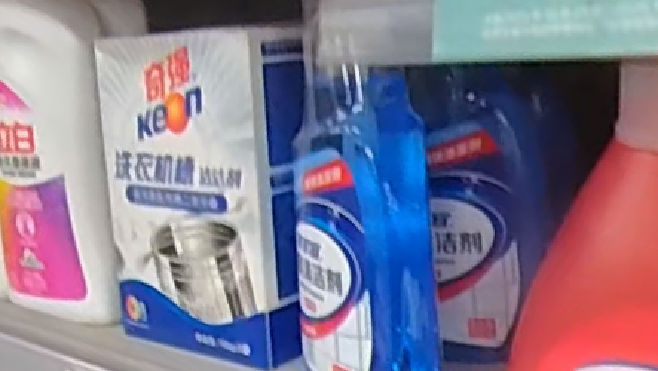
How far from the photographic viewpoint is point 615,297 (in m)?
0.31

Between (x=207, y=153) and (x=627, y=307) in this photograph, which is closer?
(x=627, y=307)

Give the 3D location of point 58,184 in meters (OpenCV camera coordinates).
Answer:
(-0.154, 0.000, 0.483)

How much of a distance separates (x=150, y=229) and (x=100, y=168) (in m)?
0.06

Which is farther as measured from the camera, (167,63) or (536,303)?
(167,63)

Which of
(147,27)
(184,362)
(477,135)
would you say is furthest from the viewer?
(147,27)

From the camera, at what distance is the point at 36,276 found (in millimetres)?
511

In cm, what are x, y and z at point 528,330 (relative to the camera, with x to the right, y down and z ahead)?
(8.3, 6.0, 35.4)

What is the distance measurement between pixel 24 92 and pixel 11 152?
0.04 m

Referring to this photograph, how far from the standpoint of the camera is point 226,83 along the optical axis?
0.40 m

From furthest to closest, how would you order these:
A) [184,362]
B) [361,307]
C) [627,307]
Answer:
[184,362]
[361,307]
[627,307]

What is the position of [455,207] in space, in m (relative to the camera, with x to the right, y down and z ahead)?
(0.059, 0.010, 0.395)

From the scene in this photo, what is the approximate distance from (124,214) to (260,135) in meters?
0.11

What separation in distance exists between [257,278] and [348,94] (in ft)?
0.37

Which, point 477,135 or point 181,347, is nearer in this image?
point 477,135

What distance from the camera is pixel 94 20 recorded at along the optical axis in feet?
1.62

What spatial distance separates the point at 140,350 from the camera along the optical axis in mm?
469

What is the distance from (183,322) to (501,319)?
6.56 inches

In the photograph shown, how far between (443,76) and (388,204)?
0.10 m

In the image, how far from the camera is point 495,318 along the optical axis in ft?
1.31

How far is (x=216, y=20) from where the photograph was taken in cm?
56.2

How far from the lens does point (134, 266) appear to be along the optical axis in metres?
0.46

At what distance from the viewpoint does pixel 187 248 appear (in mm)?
431
